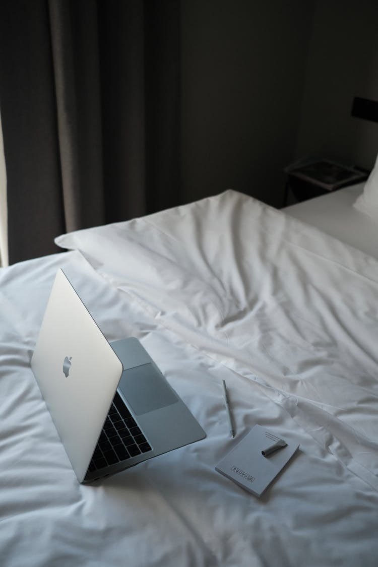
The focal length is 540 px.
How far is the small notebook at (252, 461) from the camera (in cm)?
96.0
